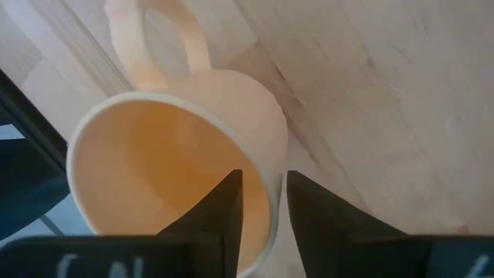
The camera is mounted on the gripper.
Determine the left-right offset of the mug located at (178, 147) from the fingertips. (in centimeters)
5.5 centimeters to the left, roughly.

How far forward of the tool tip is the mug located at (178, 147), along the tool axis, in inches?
Approximately 2.2 inches.

